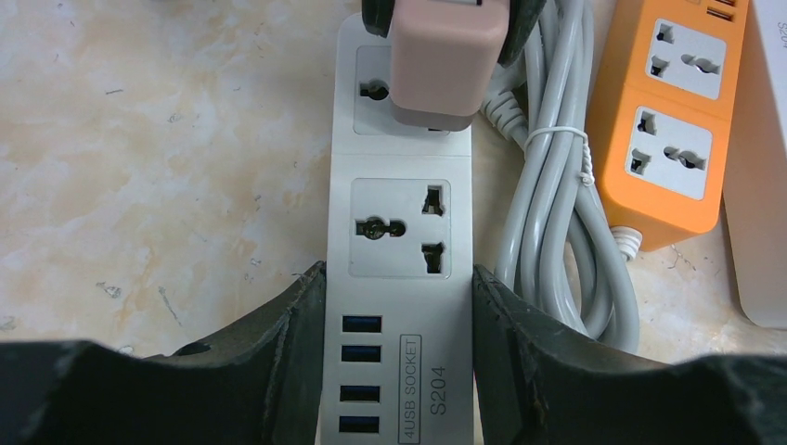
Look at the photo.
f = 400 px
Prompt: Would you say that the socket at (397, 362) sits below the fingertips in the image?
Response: Yes.

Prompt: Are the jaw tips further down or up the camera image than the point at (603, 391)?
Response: The jaw tips are further up in the camera image.

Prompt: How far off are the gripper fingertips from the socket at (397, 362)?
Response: About 34 millimeters straight-line.

